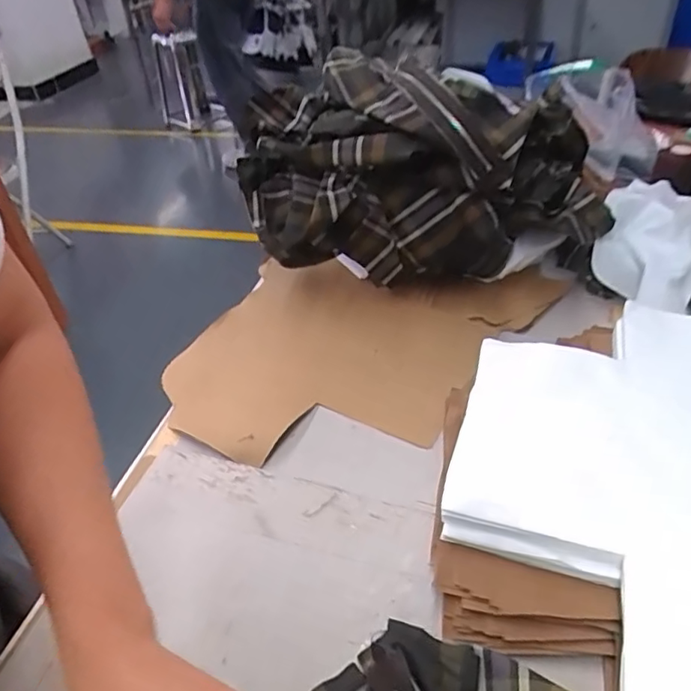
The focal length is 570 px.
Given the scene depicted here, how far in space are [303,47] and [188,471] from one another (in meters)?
2.451

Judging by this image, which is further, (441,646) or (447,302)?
(447,302)

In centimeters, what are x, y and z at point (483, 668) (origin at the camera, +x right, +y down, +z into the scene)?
(8.6, 20.2, 35.5)

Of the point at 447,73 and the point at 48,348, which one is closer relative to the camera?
the point at 48,348

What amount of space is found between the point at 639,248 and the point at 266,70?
2.364m

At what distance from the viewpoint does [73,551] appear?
30.5 cm

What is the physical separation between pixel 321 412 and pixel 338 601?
0.200m

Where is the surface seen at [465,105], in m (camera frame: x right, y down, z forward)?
(0.126, -0.253, 0.599)

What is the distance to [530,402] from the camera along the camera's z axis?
0.525 m

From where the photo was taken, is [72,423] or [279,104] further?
[279,104]

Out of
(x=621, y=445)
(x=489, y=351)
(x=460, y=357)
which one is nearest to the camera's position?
(x=621, y=445)

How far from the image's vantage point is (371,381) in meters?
0.669

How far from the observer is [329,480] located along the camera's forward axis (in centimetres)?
53.9

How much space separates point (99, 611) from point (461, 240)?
1.643 ft

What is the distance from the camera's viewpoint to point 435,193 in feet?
2.075

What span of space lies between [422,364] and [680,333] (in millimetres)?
270

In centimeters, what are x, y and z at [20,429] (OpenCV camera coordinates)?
(-18.4, 4.7, 32.3)

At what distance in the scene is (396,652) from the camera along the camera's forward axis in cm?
34.2

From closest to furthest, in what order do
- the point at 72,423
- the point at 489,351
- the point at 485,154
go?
the point at 72,423 < the point at 489,351 < the point at 485,154

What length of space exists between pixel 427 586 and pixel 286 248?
0.412 m

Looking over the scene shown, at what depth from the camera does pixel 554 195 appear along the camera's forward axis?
66.5 cm

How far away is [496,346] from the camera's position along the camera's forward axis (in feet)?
1.832

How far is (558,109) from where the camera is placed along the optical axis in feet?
2.195
